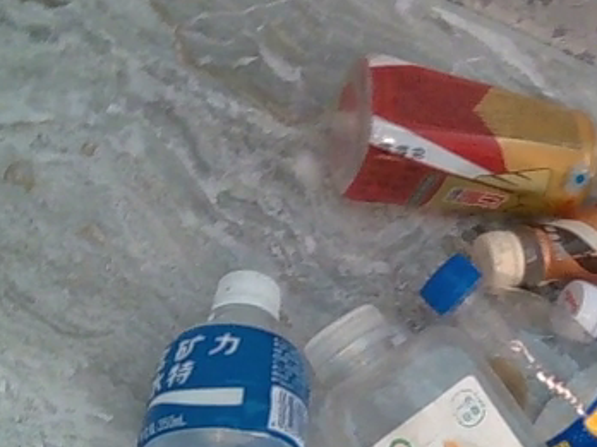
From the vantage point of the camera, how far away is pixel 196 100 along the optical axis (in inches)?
15.23

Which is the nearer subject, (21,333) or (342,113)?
(21,333)

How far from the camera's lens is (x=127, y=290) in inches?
12.88

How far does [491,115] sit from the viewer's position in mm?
348

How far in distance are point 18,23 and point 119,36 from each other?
48mm

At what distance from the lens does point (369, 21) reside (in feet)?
1.48

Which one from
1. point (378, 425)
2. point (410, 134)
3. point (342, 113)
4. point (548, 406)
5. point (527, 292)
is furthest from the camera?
point (342, 113)

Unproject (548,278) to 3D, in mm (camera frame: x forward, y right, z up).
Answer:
(356, 137, -30)

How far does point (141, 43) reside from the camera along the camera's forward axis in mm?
396

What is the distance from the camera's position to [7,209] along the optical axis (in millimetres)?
333

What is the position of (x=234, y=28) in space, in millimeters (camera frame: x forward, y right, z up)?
(417, -36, 114)

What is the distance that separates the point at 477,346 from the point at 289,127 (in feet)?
0.55

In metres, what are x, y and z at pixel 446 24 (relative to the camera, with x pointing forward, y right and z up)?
(0.468, 0.103, 0.137)

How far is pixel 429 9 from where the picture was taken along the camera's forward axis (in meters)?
0.47

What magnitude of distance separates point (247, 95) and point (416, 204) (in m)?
0.11

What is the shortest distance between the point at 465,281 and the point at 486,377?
0.166 ft

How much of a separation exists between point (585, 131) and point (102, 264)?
0.26 meters

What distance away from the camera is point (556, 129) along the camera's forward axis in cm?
35.7

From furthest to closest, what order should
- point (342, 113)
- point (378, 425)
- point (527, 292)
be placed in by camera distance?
point (342, 113), point (527, 292), point (378, 425)

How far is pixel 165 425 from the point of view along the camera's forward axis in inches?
9.85

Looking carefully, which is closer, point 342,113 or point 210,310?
point 210,310

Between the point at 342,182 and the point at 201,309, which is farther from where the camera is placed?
the point at 342,182

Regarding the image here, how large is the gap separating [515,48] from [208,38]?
0.710 ft
